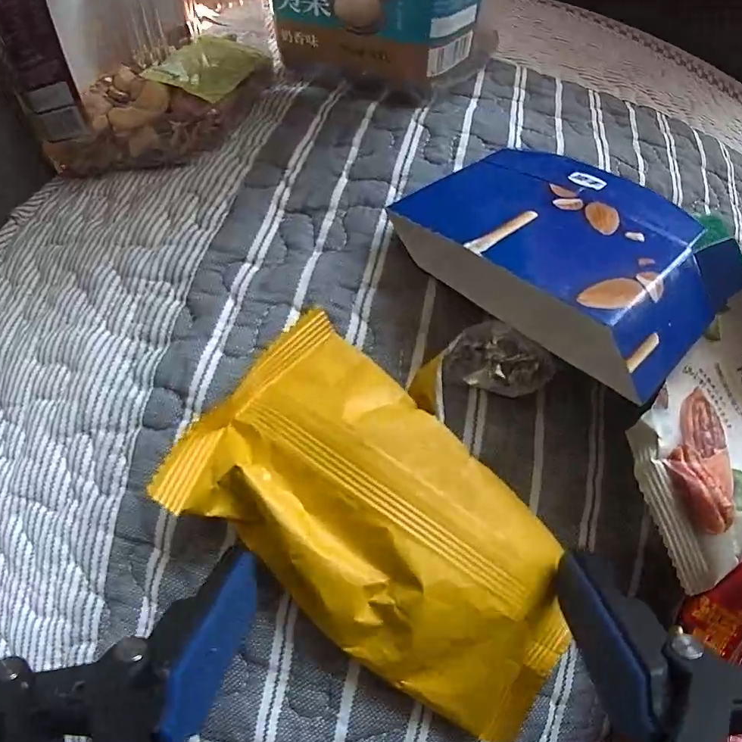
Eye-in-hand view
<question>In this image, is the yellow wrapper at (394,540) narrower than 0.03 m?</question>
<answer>Nope</answer>
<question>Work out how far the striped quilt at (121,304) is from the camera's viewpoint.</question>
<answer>13.9 cm, roughly.</answer>
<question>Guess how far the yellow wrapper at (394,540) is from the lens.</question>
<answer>Roughly 10.7 cm from the viewpoint.</answer>
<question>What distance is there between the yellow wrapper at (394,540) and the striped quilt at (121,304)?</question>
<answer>They're about 12.5 cm apart.</answer>
